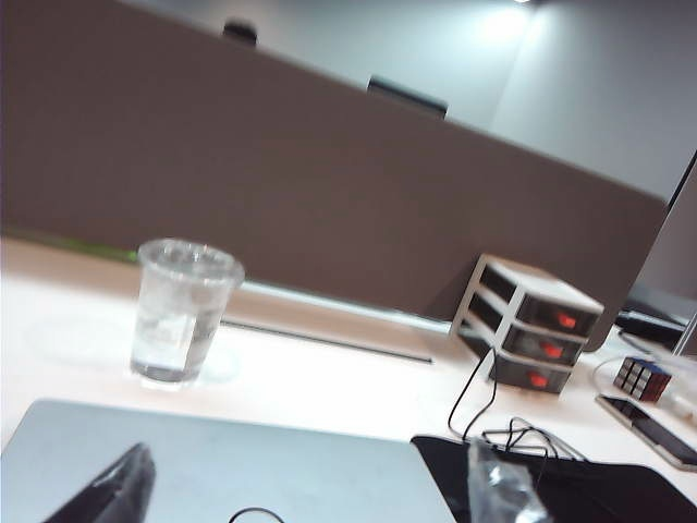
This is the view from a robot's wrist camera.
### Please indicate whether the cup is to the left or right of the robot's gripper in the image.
left

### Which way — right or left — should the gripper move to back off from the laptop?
right

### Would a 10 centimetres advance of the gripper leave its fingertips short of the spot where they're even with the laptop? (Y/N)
Y

